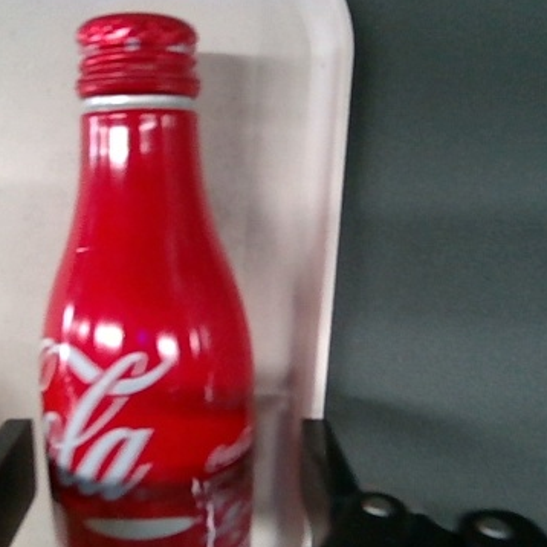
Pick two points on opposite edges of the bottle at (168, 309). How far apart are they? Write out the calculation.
Physical span ≈ 4.4 cm
Edge pixels: (48, 309), (242, 309)
Apparent span = 242 - 48 = 194 px
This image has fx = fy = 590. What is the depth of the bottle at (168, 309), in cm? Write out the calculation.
Distance = focal length * physical span / apparent span = 590 * 4.4 / 194 = 13.4 cm
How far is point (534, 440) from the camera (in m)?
0.17
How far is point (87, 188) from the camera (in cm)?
12.9
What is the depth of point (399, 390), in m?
0.17
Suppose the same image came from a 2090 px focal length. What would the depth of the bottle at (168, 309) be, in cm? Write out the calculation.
Distance = focal length * physical span / apparent span = 2090 * 4.4 / 194 = 47.4 cm
